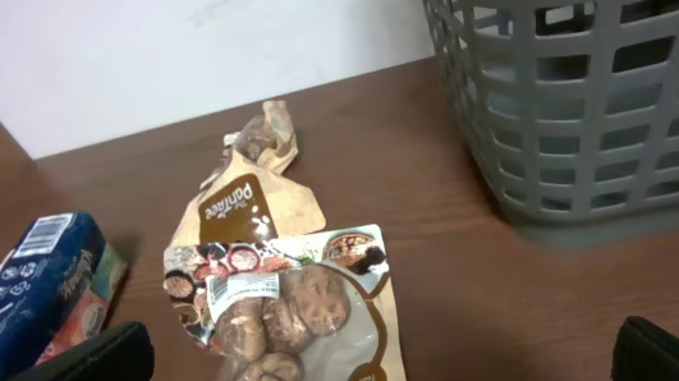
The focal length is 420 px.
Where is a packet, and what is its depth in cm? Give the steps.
Position in the image: (284, 301)
Edge pixels: (199, 343), (397, 325)
Span in pixels = sqrt((397 - 199)**2 + (343 - 325)**2) = 199 px
Physical span ~ 12.7 cm
Distance = focal length * physical span / span in pixels = 420 * 12.7 / 199 = 26.8 cm
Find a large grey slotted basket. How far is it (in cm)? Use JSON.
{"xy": [596, 56], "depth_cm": 17.3}
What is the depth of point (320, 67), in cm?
60.5
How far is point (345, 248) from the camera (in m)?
0.31
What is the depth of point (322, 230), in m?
0.37
